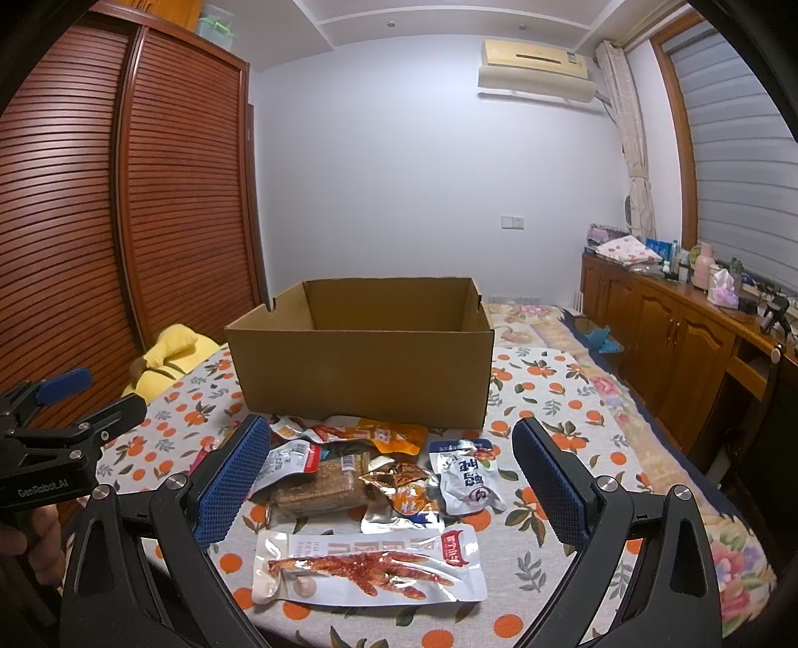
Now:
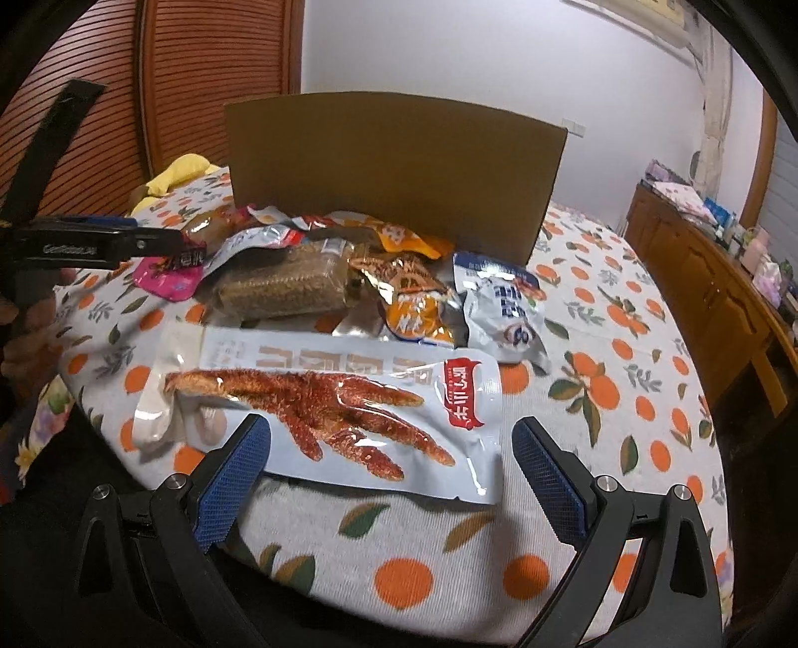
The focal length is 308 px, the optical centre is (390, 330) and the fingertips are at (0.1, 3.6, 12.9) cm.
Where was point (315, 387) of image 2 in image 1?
[368, 560]
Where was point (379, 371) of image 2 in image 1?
[402, 547]
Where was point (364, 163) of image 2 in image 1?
[349, 381]
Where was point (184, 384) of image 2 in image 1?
[287, 565]
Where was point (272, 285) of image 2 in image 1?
[316, 497]
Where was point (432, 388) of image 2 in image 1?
[434, 550]
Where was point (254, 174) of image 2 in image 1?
[261, 386]
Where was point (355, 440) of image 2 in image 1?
[395, 583]
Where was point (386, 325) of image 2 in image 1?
[394, 509]
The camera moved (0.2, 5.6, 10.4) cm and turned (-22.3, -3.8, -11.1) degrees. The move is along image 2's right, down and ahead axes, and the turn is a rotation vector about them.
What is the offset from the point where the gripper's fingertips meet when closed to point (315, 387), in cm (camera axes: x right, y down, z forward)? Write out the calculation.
In image 1: (368, 560)
Lens distortion: too large to triangulate
Estimated depth ≈ 12.3 cm
Right of the camera = (x - centre x) × depth / focal length = (315 - 390) × 12.3 / 308 = -3.0 cm
Down from the camera = (y - centre y) × depth / focal length = (387 - 330) × 12.3 / 308 = 2.3 cm
Offset = (right, down, depth) - fingertips = (-3.0, 2.3, 12.3) - (0.1, 3.6, 12.9) = (-3.1, -1.3, -0.6) cm
Between the fingers? maybe
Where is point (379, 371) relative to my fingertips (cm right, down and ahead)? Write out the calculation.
In image 1: (402, 547)
Lens distortion: too large to triangulate
Estimated depth ≈ 13.4 cm
Right of the camera = (x - centre x) × depth / focal length = (379 - 390) × 13.4 / 308 = -0.5 cm
Down from the camera = (y - centre y) × depth / focal length = (371 - 330) × 13.4 / 308 = 1.8 cm
Offset = (right, down, depth) - fingertips = (-0.5, 1.8, 13.4) - (0.1, 3.6, 12.9) = (-0.6, -1.8, 0.5) cm
Between the fingers? maybe
